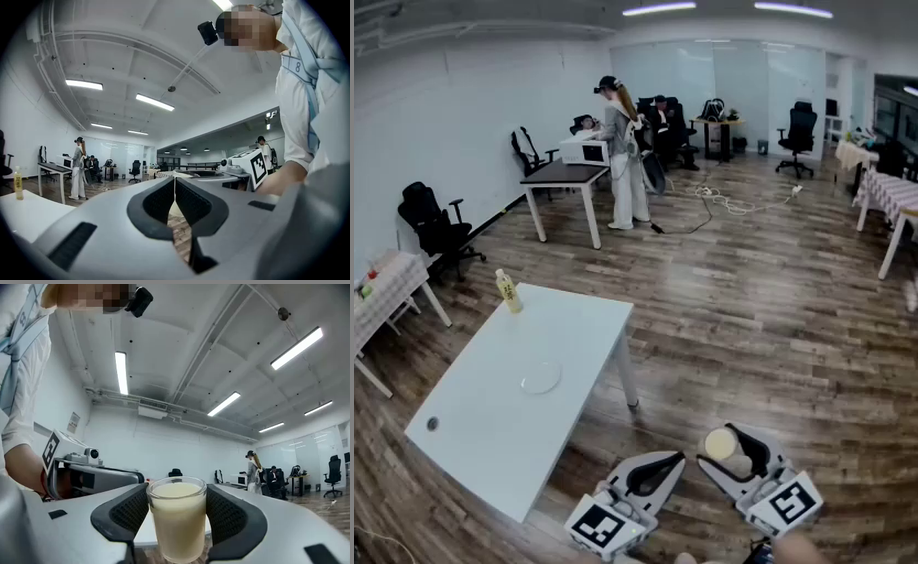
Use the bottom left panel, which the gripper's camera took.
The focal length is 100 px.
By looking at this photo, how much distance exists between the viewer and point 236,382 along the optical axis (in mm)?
2802

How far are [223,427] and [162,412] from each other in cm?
301.3

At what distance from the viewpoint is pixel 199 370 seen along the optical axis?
264.5 centimetres

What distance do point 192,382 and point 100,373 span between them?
8.882 ft

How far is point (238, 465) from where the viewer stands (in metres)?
4.284

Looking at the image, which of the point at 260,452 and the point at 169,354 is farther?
the point at 260,452

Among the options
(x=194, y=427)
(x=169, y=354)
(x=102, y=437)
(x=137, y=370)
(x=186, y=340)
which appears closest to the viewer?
(x=186, y=340)

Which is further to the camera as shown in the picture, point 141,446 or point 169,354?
point 141,446

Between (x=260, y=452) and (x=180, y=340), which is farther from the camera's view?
(x=260, y=452)

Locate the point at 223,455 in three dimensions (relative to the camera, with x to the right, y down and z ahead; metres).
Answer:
(2.241, 1.409, 4.248)

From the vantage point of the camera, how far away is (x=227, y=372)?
2.546m

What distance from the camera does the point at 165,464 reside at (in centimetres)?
333.3

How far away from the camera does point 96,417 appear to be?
3.134 metres

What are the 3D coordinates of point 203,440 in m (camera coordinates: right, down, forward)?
(1.218, 0.693, 4.194)

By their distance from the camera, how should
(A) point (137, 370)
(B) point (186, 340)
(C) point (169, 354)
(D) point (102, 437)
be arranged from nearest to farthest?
(B) point (186, 340) → (C) point (169, 354) → (A) point (137, 370) → (D) point (102, 437)

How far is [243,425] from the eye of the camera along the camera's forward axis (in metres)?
4.044

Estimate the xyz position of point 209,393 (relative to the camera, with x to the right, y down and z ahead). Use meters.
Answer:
(1.197, -1.080, 3.402)

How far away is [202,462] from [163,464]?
159.0 cm

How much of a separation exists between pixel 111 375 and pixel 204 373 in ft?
8.537

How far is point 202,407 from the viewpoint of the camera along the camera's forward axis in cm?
412.7

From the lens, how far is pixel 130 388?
3.136m

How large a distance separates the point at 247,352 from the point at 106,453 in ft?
15.820

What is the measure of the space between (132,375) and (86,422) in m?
2.305
